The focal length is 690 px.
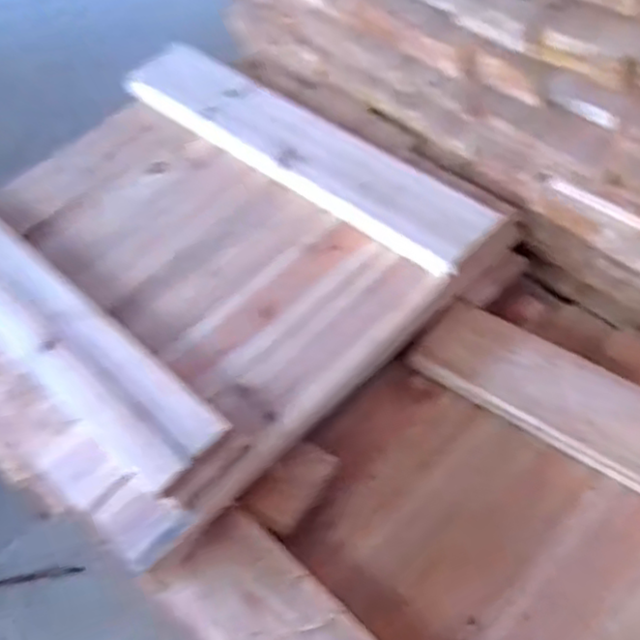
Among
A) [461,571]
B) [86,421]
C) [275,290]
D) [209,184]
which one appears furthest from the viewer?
[209,184]

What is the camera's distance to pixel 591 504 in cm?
56.8

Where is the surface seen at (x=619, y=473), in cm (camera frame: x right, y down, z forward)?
(26.4, 13.6, 56.7)

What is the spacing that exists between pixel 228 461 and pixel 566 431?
30.2 cm

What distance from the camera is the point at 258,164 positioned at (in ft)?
2.738

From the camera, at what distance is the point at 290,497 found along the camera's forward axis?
2.049 feet

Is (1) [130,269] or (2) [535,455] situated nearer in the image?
(2) [535,455]

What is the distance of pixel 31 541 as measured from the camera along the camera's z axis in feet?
4.752

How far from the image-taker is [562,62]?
0.561 m

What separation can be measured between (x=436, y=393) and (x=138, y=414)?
27.4 cm

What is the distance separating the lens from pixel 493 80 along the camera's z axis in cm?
64.1

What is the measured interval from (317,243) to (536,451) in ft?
1.022

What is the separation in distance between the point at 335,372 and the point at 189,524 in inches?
7.33

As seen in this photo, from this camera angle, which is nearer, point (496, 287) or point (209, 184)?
point (496, 287)

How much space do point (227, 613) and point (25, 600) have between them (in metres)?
1.012

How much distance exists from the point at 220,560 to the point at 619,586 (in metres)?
0.341

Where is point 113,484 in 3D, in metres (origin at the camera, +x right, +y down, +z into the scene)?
(-0.175, 0.148, 0.640)

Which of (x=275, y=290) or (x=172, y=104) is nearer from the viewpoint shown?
(x=275, y=290)

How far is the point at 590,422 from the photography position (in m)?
0.595

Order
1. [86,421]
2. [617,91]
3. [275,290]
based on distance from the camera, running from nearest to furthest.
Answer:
1. [617,91]
2. [86,421]
3. [275,290]

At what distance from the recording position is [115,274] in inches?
31.24

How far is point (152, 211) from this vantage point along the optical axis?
2.702 ft

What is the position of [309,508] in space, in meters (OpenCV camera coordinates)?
(-0.008, 0.175, 0.637)
